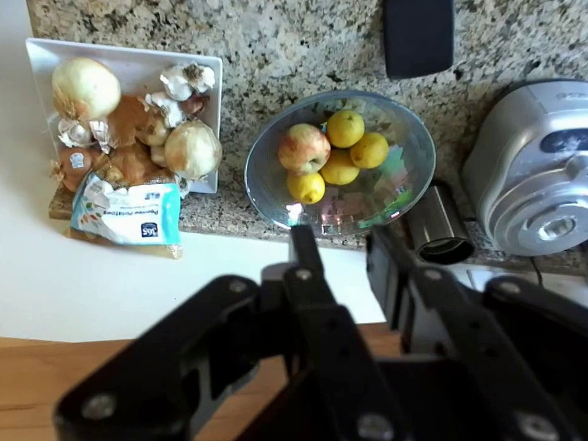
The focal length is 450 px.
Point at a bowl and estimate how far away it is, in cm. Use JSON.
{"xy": [363, 204], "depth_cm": 76.3}
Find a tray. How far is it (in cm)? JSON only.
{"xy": [137, 65], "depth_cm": 66.9}
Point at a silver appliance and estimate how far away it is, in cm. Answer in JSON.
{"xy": [561, 145], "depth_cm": 63.3}
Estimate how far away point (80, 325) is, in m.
0.678
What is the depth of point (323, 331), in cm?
9.5
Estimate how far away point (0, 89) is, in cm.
100.3
